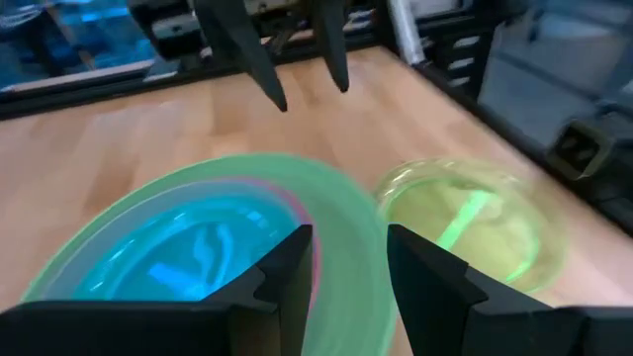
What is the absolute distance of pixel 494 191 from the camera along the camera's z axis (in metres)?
0.310

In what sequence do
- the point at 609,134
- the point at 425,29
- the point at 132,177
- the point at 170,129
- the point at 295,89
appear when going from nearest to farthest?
the point at 609,134 → the point at 132,177 → the point at 170,129 → the point at 295,89 → the point at 425,29

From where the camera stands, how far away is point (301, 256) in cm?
7.9

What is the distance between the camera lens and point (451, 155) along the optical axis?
355mm

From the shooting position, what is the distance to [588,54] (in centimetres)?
219.9

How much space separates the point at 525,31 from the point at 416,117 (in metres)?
2.937

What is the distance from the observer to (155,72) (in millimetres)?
572

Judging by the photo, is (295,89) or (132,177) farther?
(295,89)

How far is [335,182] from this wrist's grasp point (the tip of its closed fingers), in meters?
0.163

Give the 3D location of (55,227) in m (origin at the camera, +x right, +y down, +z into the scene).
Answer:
(-0.271, 0.048, 0.325)

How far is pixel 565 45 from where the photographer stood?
2.348 meters

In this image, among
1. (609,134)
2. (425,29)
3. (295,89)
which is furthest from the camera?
(425,29)

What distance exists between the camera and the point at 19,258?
300 millimetres

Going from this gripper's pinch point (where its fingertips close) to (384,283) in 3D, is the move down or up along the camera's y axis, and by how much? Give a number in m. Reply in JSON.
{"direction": "down", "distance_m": 0.046}

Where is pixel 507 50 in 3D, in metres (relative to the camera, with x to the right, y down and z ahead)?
(1.414, -0.979, 2.381)

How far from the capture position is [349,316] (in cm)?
19.7

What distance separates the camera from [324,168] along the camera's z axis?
0.279m

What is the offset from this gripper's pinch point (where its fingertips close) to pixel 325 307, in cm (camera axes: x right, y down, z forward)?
(-0.6, 6.2, 9.6)

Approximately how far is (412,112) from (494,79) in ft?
6.600

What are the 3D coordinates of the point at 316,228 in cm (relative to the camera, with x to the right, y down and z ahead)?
(-0.2, 3.8, 25.4)

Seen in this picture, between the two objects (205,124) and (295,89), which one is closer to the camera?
(205,124)

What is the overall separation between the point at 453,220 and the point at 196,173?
0.240 m

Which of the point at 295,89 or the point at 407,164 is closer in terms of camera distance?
the point at 407,164

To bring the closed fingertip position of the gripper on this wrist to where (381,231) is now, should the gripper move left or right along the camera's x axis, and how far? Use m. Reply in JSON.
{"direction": "right", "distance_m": 0.033}

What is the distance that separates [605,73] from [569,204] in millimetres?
2399

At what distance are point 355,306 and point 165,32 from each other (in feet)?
0.705

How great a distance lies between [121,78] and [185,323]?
67.2cm
